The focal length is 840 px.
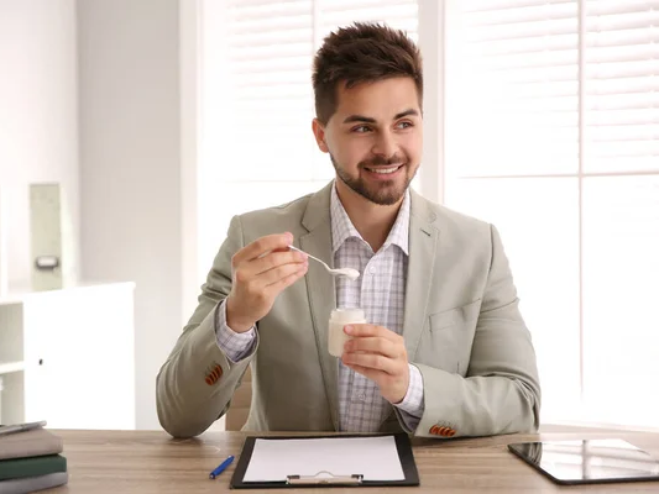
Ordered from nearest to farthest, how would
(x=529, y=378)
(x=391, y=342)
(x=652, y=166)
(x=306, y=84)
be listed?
1. (x=391, y=342)
2. (x=529, y=378)
3. (x=652, y=166)
4. (x=306, y=84)

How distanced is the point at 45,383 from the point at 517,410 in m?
1.89

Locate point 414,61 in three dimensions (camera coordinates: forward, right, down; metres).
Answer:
(1.88, 0.19, -0.42)

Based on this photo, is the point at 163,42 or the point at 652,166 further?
the point at 163,42

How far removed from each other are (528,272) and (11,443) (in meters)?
2.14

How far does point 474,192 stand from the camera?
3.13 meters

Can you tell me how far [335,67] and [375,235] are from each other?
390 mm

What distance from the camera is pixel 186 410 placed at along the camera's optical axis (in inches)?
64.2

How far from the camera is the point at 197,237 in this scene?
11.6 ft

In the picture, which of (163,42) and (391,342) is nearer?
(391,342)

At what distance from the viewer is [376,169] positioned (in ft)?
5.99

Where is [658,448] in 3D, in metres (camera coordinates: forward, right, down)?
(1.47, 0.57, 0.35)

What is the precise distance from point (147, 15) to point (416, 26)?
3.87 ft

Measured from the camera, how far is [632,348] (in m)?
2.87

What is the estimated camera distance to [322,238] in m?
1.90

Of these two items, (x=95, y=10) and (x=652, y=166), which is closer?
(x=652, y=166)

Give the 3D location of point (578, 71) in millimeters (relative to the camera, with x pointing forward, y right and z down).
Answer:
(2915, 859, -609)

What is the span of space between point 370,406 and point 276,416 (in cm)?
21

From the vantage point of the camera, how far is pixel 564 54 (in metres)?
2.95

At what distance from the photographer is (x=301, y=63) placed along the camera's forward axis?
341 centimetres

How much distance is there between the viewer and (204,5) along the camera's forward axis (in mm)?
3517

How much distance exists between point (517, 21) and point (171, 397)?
6.48 feet

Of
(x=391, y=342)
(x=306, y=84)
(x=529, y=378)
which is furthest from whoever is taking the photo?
(x=306, y=84)
